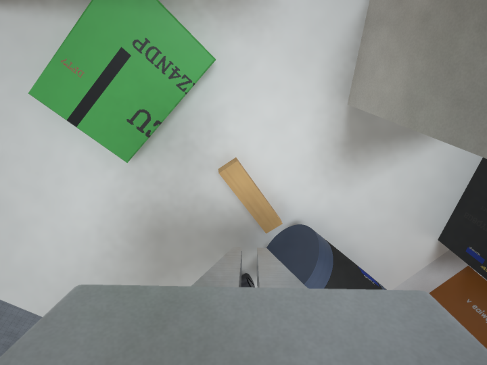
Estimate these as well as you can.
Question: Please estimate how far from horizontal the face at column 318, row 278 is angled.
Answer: 27°

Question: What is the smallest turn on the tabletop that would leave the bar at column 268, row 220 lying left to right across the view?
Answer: 57°

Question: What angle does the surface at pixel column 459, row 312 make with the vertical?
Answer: 0°

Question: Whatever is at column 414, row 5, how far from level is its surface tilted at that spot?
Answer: 90°

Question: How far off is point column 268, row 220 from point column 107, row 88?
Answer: 131 millimeters

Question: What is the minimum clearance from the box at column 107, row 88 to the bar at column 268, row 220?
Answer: 47 millimeters

